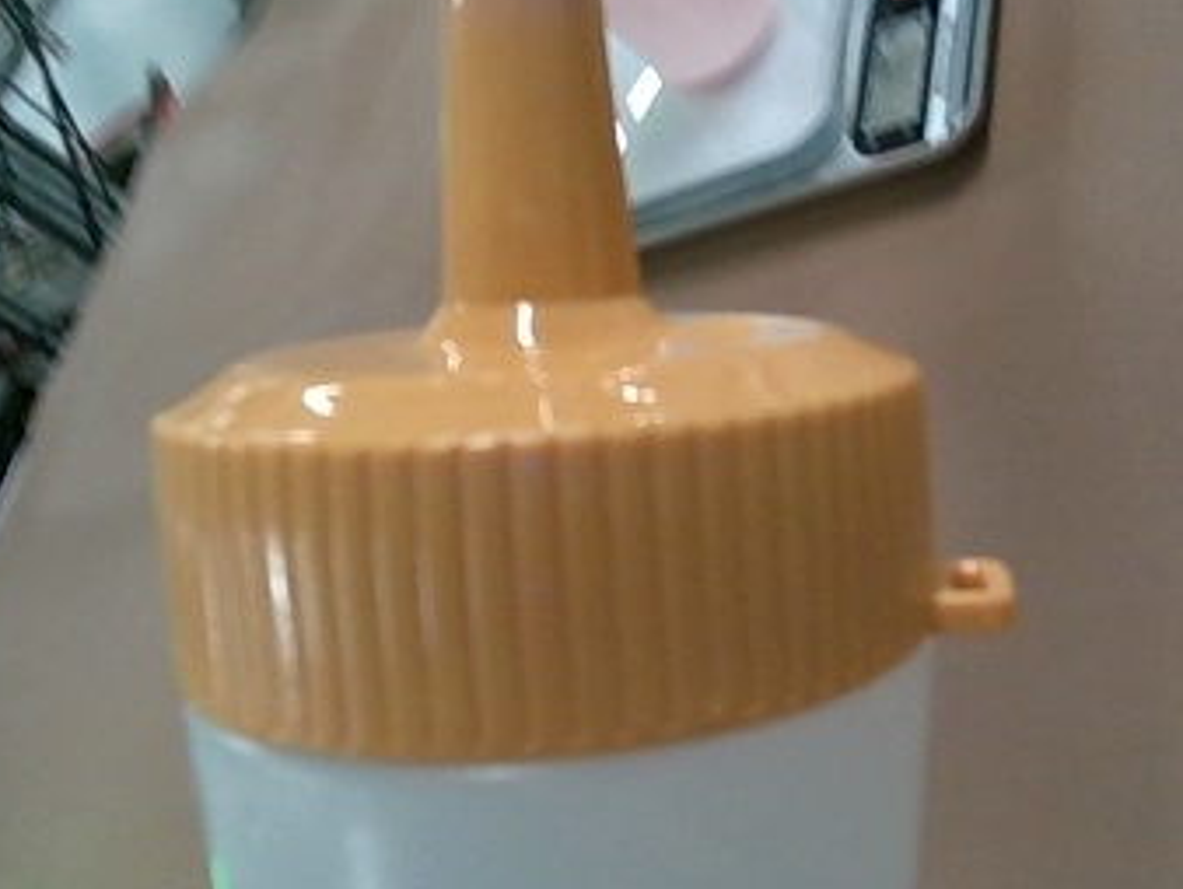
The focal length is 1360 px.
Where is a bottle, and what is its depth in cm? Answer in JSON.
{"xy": [558, 582], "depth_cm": 8.1}
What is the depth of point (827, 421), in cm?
8.8
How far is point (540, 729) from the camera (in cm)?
8.3
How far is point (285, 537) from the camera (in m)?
0.08
